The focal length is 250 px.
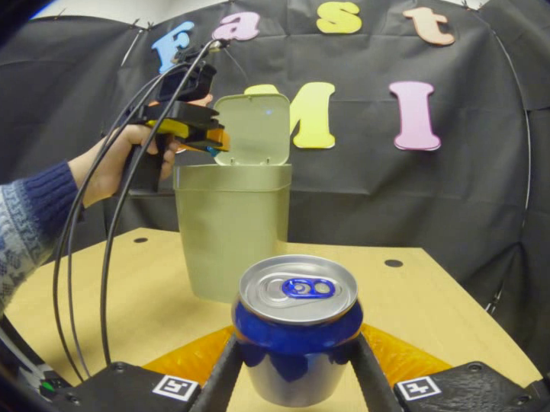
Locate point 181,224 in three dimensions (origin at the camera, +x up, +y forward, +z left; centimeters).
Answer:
(-3.8, 44.6, 18.3)

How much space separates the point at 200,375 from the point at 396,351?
0.092 meters

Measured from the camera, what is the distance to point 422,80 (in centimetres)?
63.9

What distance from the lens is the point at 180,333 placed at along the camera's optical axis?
1.123ft

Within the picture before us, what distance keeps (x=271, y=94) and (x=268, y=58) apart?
0.537m

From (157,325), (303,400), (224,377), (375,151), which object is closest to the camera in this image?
(224,377)

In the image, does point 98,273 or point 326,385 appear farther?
point 98,273

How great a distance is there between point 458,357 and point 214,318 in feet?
1.426

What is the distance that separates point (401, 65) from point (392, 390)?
3.317ft

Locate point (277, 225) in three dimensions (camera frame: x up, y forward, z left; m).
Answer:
(-0.041, 0.444, -0.004)

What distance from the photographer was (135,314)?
0.378 meters

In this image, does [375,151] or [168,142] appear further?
[375,151]

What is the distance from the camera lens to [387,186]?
763 mm

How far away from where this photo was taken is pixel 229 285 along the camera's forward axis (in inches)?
17.91

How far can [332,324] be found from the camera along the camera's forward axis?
0.292 feet

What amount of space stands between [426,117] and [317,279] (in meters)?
0.830

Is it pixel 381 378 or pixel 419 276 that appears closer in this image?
pixel 381 378

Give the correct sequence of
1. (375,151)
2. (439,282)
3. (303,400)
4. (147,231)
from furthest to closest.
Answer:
(147,231) → (375,151) → (439,282) → (303,400)

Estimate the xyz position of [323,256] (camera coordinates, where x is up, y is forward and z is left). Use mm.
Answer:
(-169, 695, -141)

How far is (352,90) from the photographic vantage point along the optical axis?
2.532ft

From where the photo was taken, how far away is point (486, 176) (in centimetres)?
60.2

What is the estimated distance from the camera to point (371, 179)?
0.781 metres

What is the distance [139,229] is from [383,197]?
3.370 feet
